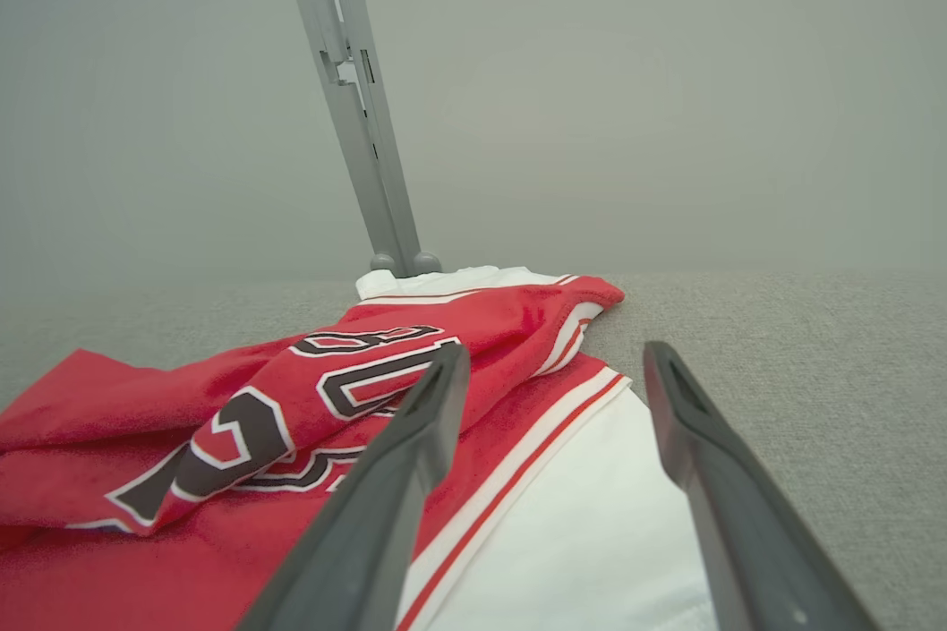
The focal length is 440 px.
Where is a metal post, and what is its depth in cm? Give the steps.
Position in the image: (360, 135)
Edge pixels: (339, 143), (393, 128)
Span in pixels = sqrt((393 - 339)^2 + (143 - 128)^2) = 56 px
Physical span ≈ 7.5 cm
Depth = focal length * physical span / span in pixels = 440 * 7.5 / 56 = 58.9 cm
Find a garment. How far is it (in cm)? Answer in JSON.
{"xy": [522, 502], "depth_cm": 17.6}
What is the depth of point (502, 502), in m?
0.173
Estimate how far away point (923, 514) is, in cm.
17.0
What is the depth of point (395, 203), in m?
0.617
